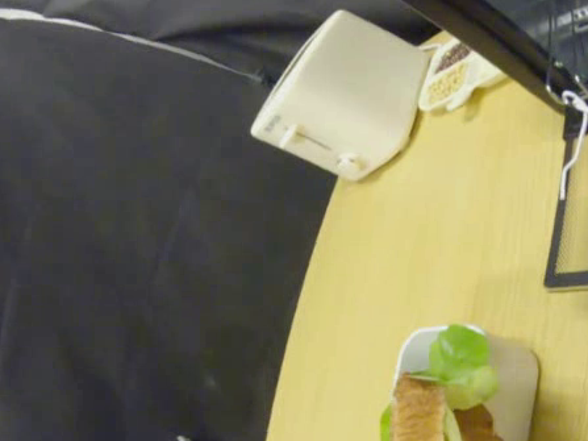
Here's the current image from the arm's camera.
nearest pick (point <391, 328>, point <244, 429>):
point <391, 328>
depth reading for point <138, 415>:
0.684 m
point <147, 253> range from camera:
0.761 m
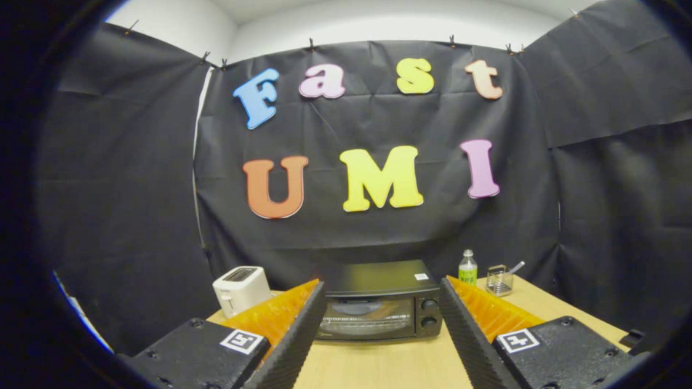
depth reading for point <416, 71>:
1.045 m
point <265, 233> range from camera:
0.991 m
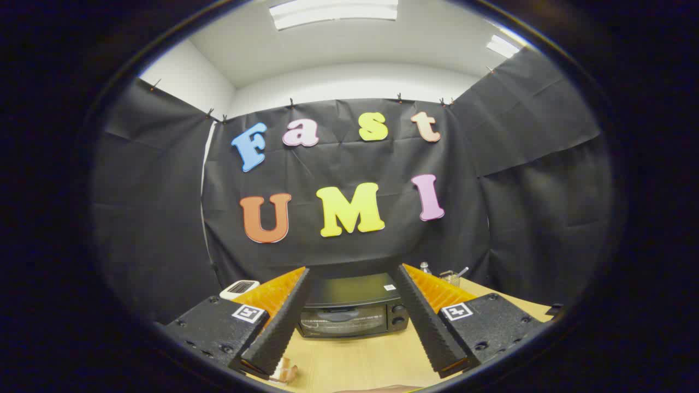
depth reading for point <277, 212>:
0.899 m
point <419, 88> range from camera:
1.259 m
